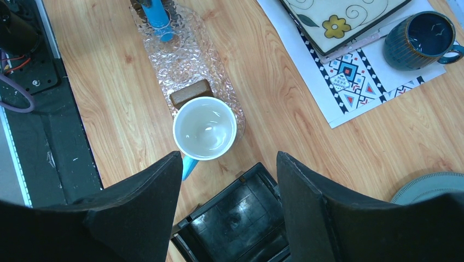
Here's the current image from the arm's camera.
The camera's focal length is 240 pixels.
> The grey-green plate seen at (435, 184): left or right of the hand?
right
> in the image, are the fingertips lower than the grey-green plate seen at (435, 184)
no
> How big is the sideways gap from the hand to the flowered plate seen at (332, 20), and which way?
right: 19.0 cm
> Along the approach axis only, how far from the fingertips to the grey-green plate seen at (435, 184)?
approx. 9.2 cm
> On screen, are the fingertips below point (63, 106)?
yes
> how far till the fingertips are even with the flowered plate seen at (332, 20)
approx. 33.7 cm
